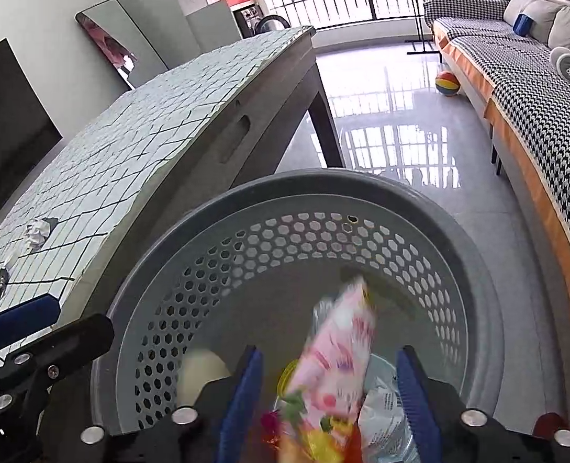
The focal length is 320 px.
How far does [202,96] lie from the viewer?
18.82 inches

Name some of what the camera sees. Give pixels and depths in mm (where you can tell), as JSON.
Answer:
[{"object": "crumpled white wrapper", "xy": [386, 416], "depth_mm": 277}, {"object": "pink snack packet", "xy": [333, 374]}]

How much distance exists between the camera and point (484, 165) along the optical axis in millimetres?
1233

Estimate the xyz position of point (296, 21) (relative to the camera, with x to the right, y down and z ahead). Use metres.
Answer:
(0.040, -2.587, 3.324)

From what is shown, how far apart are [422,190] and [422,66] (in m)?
1.719

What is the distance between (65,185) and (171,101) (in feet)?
0.814

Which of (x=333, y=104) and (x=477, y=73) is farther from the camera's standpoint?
(x=333, y=104)

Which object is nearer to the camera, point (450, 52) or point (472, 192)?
point (472, 192)

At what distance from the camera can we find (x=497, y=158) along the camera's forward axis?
3.872ft

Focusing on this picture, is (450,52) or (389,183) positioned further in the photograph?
(450,52)

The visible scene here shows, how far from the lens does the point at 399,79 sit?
2.201m

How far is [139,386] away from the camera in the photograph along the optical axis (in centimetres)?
21.2

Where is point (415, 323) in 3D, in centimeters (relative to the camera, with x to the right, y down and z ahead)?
(10.9, 7.6, 24.6)

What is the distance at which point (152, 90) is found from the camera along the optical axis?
791mm

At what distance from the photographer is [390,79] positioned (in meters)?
2.226

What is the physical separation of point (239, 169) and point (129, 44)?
2308mm

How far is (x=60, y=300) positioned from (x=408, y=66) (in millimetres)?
2880

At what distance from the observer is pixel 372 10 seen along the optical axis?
2988mm
